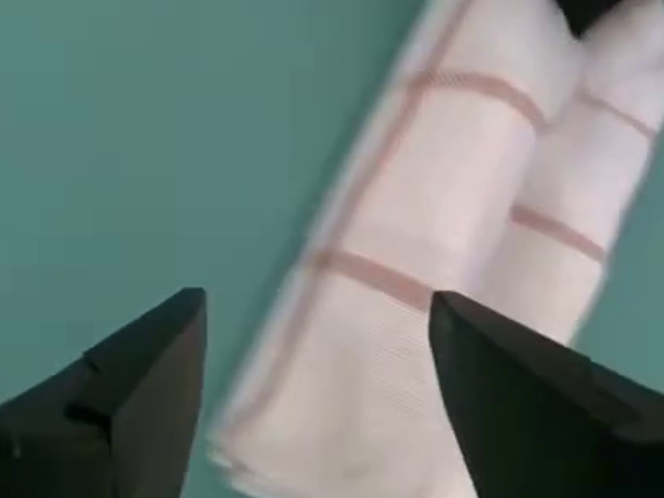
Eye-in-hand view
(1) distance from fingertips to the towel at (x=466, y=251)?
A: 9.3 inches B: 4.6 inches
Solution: B
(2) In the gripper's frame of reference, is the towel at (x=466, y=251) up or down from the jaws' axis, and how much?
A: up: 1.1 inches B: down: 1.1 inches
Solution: B
